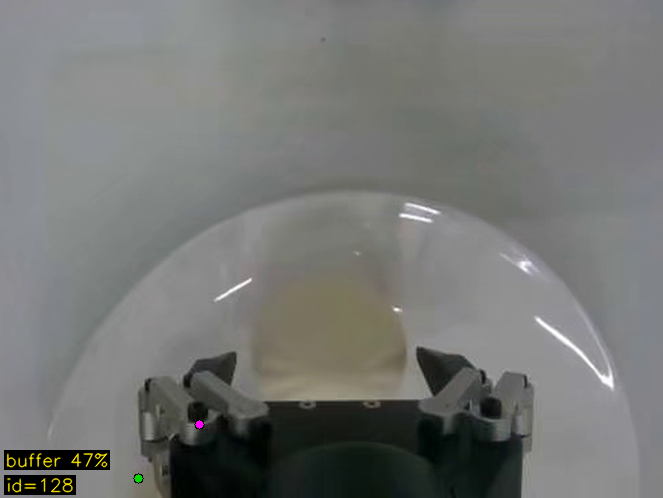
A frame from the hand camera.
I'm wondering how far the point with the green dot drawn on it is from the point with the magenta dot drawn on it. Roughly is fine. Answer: 118 mm.
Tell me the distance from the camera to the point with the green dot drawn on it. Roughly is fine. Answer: 225 mm.
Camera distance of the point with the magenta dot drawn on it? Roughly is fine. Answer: 143 mm.
